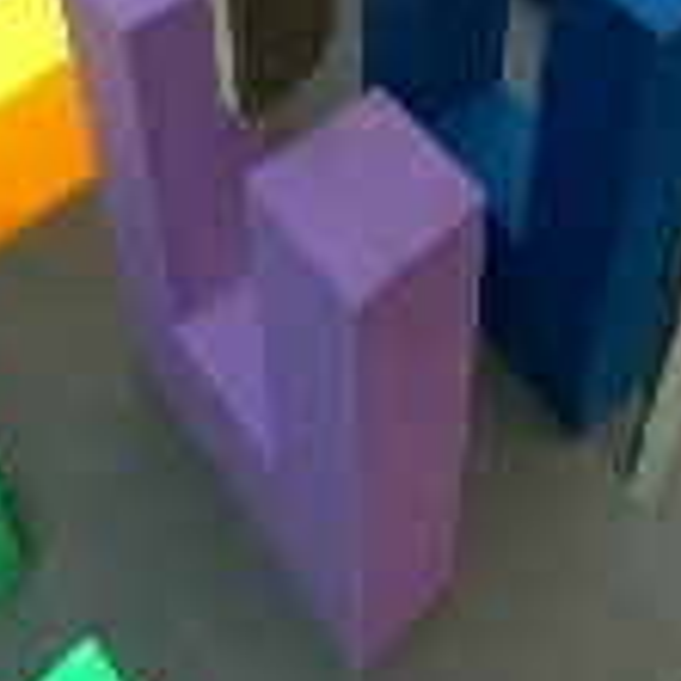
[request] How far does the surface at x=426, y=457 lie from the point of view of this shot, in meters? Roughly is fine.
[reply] 0.20 m.
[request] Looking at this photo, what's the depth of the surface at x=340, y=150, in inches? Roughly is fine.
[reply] It's about 7 in away.
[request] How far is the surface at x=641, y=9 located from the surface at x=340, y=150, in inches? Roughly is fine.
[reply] My estimate is 3 in.
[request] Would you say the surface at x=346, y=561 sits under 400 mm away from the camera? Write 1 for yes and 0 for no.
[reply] 1
